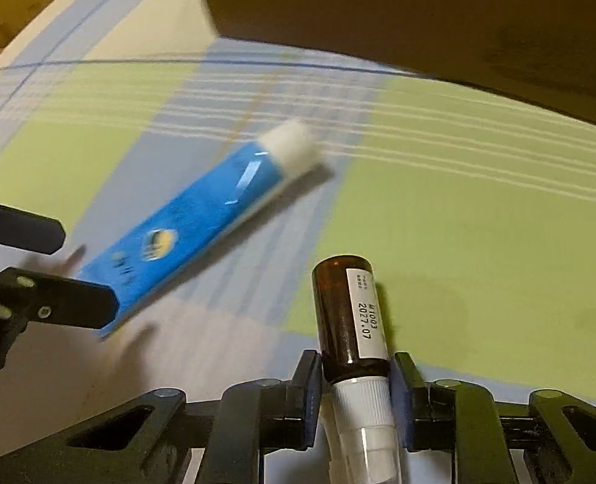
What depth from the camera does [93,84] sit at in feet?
1.14

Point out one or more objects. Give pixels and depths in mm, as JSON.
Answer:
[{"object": "small brown bottle", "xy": [351, 313], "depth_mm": 144}]

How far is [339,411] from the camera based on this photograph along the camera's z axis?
0.13 m

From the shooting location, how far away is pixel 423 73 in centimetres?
26.7

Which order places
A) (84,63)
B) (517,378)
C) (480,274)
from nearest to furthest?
(517,378), (480,274), (84,63)

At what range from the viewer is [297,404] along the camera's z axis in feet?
0.32

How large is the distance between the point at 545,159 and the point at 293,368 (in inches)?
6.47

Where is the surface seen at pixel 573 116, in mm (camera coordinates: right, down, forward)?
(156, -75, 225)

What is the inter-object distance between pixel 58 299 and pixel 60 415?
2.81 inches

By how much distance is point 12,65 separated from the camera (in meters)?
0.43

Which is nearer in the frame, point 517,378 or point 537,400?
point 537,400

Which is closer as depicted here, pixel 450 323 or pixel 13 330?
pixel 13 330

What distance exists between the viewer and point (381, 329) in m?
0.14

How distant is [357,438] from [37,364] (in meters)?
0.18

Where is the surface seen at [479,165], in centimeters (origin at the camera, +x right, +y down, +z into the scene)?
(9.1, -3.9, 21.9)

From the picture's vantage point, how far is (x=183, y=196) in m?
0.23

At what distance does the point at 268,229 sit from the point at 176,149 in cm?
9.3

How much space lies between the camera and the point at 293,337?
189 millimetres
